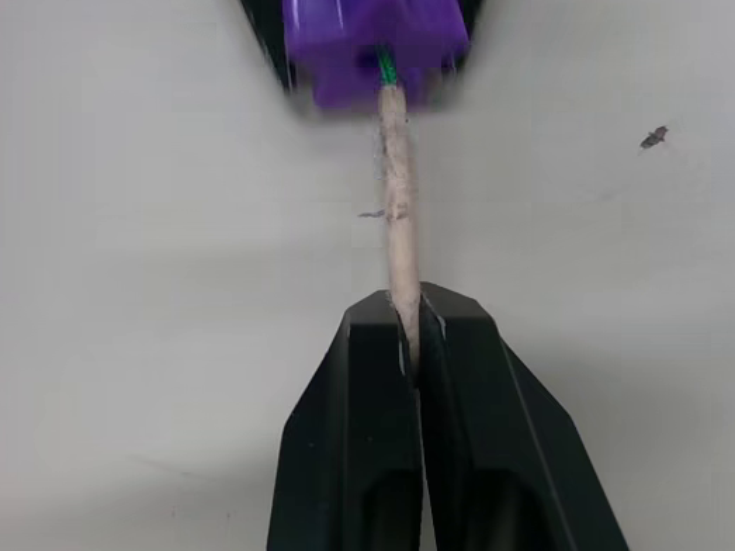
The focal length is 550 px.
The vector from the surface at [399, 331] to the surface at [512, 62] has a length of seventy-five millimetres.
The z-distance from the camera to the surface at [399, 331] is seventy-nine millimetres.
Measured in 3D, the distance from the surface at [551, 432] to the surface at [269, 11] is eighty-eight millimetres.
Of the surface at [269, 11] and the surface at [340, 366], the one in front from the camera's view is the surface at [340, 366].
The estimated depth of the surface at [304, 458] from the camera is sixty-four millimetres.
